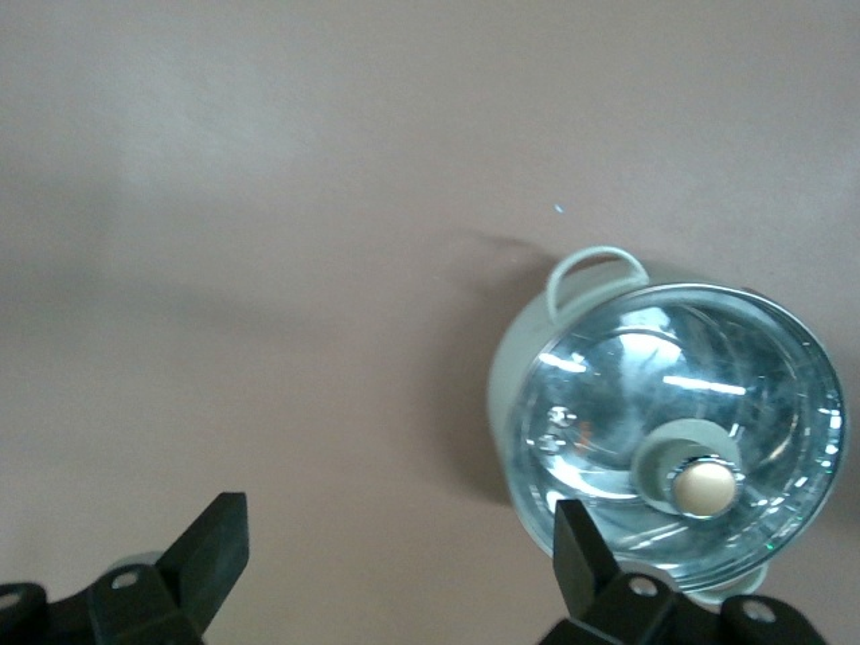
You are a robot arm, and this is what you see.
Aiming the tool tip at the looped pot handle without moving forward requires 150 millimeters right and 84 millimeters up.
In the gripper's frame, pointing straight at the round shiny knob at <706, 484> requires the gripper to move down.
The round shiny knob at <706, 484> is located 231 millimeters from the end effector's fingertips.
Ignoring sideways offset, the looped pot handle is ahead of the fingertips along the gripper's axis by 202 millimeters.
